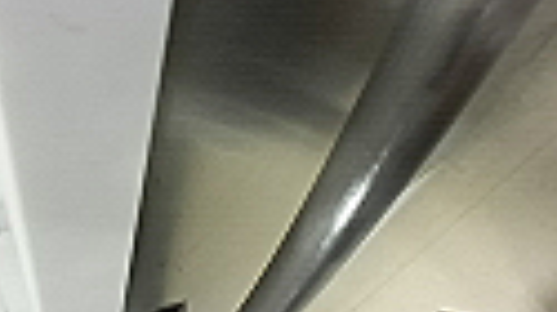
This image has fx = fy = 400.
Is pixel [242, 184] nearer than 10cm to the camera or not? Write 1 for yes and 0 for no.
0
is there a horizontal bar handle here
Write 1 for yes and 0 for no.
1
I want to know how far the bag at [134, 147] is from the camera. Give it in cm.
I don't see the bag anywhere in the frame.
